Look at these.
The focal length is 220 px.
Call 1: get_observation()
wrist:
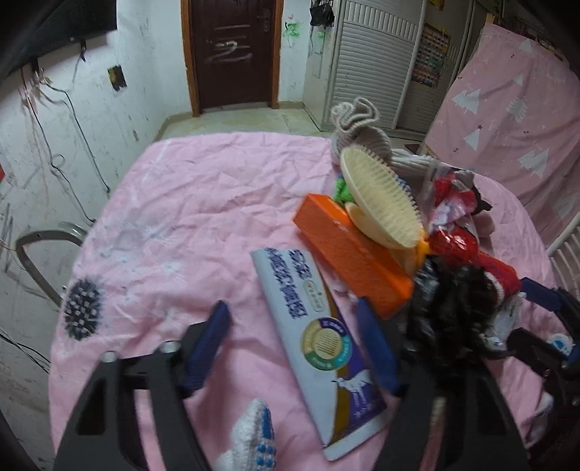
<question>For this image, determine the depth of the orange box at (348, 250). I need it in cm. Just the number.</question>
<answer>12.1</answer>
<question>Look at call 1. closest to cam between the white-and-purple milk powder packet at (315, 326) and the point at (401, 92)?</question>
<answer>white-and-purple milk powder packet at (315, 326)</answer>
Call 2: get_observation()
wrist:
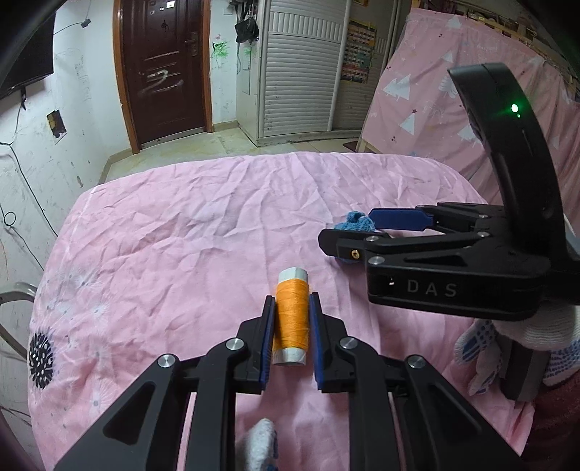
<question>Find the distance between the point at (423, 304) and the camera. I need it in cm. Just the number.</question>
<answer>7.6</answer>
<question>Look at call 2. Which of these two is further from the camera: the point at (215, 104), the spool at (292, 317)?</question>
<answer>point at (215, 104)</answer>
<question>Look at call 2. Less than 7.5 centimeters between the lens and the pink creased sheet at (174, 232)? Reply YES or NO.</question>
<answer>NO</answer>
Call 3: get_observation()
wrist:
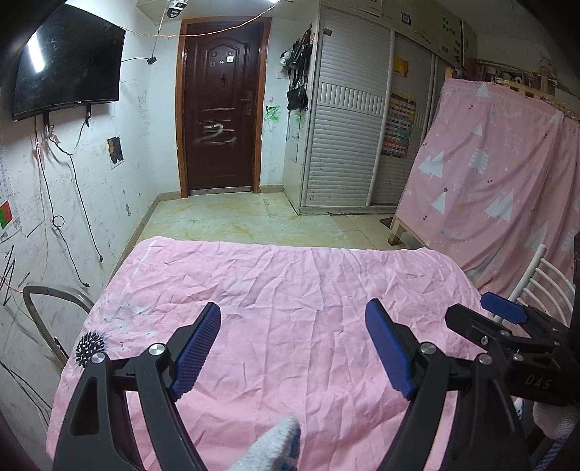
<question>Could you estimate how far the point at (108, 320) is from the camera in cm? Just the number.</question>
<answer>19.5</answer>
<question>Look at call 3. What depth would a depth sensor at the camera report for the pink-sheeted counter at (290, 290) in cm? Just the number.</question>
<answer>28.0</answer>
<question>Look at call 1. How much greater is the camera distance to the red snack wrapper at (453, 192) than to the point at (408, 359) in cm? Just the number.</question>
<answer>4.2</answer>
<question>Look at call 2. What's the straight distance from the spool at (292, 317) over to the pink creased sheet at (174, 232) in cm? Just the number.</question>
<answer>12.1</answer>
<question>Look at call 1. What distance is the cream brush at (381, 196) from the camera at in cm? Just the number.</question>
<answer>11.2</answer>
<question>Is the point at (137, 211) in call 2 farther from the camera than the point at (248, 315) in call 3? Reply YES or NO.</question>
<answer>NO</answer>
